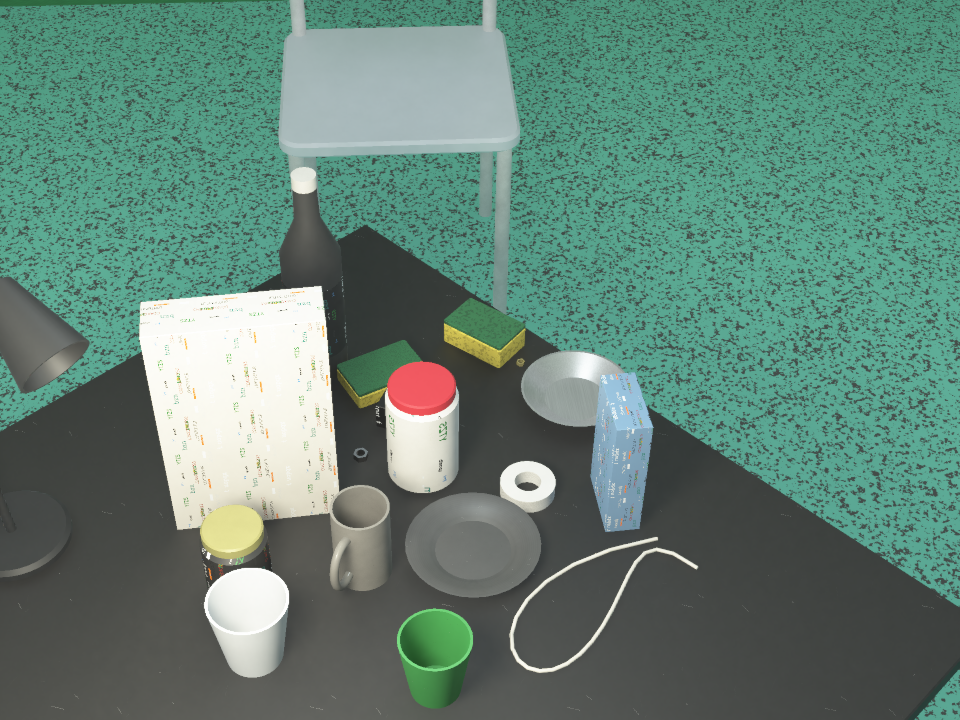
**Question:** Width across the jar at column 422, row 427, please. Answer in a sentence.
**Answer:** I'd put it at 0.3 feet.

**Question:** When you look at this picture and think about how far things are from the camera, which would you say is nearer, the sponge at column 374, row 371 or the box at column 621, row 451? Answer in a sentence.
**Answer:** The box is the nearer one.

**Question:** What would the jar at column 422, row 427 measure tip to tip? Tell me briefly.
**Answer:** Approximately 0.5 feet.

